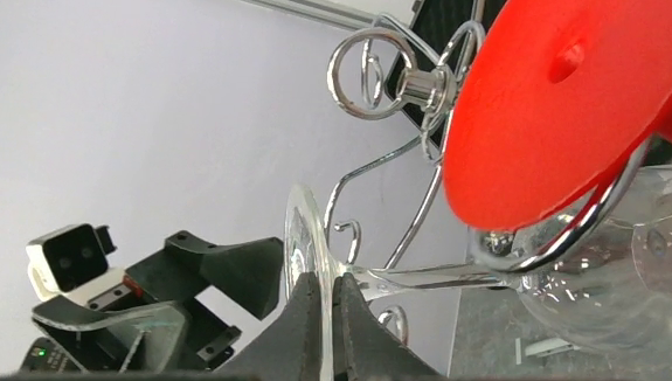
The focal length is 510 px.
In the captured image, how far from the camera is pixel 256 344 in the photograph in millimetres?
90

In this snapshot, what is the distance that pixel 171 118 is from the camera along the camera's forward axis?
877 millimetres

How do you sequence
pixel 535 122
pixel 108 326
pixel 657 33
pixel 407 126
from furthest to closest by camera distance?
pixel 407 126, pixel 108 326, pixel 535 122, pixel 657 33

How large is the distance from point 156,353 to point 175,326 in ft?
0.086

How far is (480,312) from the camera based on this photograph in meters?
0.769

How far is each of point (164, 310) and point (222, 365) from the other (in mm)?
102

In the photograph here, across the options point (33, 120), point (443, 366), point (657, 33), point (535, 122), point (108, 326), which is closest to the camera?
point (657, 33)

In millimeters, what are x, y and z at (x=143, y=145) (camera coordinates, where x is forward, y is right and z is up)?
(860, -327, 75)

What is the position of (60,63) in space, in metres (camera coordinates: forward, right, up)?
(0.850, -0.459, 0.210)

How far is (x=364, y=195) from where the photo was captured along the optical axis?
932 millimetres

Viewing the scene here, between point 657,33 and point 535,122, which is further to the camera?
point 535,122

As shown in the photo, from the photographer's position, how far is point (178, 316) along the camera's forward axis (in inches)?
10.26

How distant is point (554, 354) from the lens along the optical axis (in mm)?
581

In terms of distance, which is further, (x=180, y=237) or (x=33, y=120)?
(x=33, y=120)

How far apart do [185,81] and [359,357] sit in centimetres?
87.9

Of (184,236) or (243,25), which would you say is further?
(243,25)

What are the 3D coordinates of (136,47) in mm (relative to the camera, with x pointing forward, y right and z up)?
(882, -343, 245)

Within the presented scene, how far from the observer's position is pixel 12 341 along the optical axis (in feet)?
2.521

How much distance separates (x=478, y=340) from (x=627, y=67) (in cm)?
74.8

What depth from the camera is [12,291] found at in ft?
2.559

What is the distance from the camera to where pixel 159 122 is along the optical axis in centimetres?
87.2

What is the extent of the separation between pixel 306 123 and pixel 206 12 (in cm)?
26.4

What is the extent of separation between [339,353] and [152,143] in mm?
846
